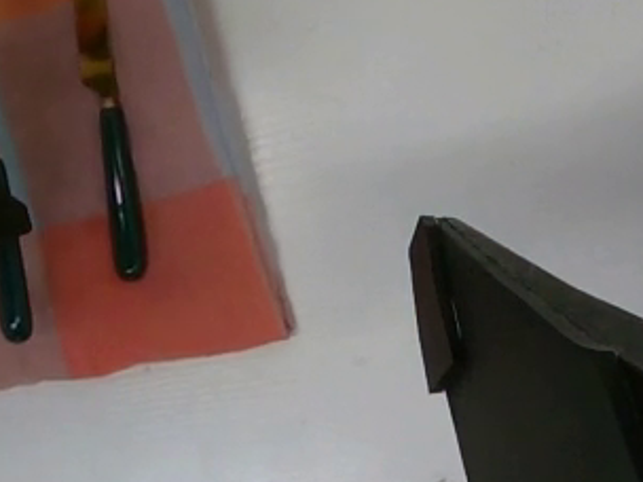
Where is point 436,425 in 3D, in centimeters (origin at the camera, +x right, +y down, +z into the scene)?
(4.9, 8.0, 38.8)

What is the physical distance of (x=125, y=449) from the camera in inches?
15.80

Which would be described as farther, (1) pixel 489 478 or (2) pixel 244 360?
(2) pixel 244 360

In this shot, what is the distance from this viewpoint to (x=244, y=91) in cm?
37.8

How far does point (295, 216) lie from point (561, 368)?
0.29 m

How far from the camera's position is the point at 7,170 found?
38.5 centimetres

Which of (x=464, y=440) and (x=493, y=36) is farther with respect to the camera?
(x=493, y=36)

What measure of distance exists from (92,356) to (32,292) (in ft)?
0.14

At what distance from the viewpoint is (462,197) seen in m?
0.38

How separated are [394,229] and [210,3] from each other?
0.439 feet

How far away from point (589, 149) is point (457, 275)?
0.834 ft

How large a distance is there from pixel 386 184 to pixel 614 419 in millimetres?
294

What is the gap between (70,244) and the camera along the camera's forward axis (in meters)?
0.39

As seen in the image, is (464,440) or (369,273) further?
(369,273)

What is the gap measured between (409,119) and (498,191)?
0.05 m

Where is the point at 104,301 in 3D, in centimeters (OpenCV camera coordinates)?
(-10.2, 2.8, 38.8)

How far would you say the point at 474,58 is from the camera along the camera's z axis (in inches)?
14.50

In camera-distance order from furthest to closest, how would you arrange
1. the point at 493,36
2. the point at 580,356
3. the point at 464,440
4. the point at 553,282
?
the point at 493,36 → the point at 464,440 → the point at 553,282 → the point at 580,356

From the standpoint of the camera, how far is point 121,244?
38.0 cm

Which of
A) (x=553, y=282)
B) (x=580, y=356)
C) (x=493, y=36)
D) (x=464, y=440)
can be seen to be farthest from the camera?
(x=493, y=36)

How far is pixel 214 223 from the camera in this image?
37.2cm

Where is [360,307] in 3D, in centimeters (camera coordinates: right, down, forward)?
(1.6, 2.9, 38.5)

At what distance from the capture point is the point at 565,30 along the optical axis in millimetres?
364
